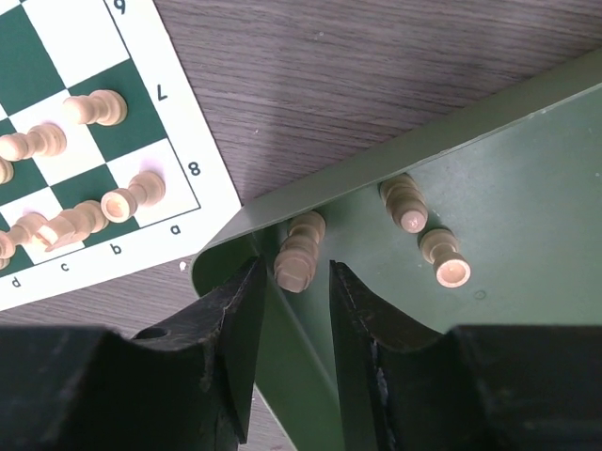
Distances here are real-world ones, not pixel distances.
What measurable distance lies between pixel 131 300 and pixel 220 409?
0.527 ft

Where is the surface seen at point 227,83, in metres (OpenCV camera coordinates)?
(-0.033, -0.062, 0.161)

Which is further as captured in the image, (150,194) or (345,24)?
(150,194)

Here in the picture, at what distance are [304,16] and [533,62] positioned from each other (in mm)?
93

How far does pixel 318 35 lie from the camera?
0.150 m

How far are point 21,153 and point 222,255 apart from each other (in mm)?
99

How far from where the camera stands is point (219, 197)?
0.590 feet

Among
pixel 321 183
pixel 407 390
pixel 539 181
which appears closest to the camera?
pixel 407 390

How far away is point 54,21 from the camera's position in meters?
0.159

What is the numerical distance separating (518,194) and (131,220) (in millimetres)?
187

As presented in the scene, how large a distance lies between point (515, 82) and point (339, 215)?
9.2cm

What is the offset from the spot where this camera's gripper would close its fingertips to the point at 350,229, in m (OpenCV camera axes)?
(0.026, -0.016, 0.028)

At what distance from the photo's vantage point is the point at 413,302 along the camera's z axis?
188mm

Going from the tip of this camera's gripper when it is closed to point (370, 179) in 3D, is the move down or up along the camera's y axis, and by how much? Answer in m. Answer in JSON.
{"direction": "up", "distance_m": 0.032}

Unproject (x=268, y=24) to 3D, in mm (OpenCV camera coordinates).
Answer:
(-14, -83, 151)

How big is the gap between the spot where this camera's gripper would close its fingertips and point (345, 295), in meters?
0.049

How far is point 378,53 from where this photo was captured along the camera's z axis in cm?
15.0

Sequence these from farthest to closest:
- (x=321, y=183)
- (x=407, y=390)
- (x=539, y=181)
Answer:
(x=539, y=181), (x=321, y=183), (x=407, y=390)

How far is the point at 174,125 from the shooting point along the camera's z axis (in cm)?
17.0

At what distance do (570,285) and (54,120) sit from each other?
0.854ft

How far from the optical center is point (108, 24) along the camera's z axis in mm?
157

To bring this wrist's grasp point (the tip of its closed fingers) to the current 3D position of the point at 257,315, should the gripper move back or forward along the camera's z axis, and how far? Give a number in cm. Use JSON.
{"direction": "back", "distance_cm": 2.2}

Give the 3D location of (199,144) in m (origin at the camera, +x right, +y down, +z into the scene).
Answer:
(-0.048, -0.038, 0.172)

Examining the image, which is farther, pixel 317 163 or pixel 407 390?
pixel 317 163

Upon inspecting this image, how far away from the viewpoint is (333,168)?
157 millimetres

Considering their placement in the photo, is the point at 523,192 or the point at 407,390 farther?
the point at 523,192

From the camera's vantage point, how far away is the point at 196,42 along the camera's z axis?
15.7 cm
